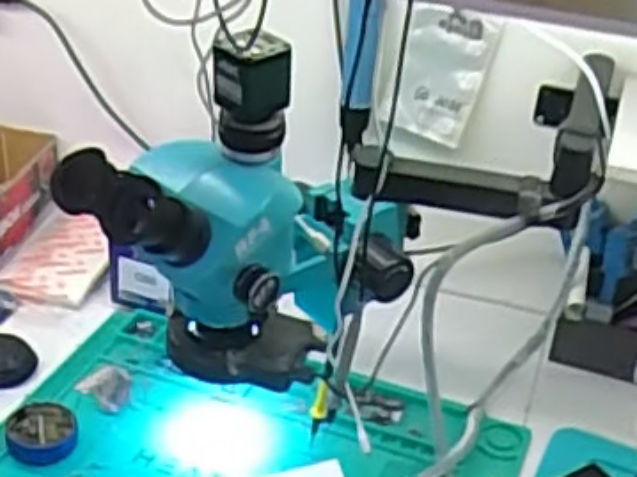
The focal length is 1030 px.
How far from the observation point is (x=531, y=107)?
0.963 metres

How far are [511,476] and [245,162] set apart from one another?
15.18 inches

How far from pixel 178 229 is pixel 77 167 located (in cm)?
8.0

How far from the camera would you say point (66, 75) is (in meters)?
0.995

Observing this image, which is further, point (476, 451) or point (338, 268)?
point (476, 451)

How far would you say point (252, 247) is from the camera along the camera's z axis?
706mm

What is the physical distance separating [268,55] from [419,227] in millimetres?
264

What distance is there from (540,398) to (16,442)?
19.62 inches

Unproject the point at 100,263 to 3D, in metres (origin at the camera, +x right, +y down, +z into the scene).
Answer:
(-0.230, 0.026, 1.081)

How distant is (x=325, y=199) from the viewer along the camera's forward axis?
2.789 feet

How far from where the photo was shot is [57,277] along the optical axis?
3.472 ft

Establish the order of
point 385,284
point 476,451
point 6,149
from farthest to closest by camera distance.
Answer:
point 6,149 → point 476,451 → point 385,284

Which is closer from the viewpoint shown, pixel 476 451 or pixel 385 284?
pixel 385 284

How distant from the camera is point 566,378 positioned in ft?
3.357

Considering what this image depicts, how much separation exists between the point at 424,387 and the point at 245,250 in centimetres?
32.5

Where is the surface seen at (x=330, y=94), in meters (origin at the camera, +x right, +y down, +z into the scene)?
(0.011, -0.122, 0.879)

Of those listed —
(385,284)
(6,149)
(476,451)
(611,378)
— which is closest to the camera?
(385,284)

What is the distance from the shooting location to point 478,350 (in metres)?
1.082

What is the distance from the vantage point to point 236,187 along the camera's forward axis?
0.744m

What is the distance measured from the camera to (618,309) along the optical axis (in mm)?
995

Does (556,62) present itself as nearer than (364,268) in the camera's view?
No

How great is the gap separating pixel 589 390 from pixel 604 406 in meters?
0.021

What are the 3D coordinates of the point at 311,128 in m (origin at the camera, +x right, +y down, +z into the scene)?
(-0.006, -0.099, 0.928)
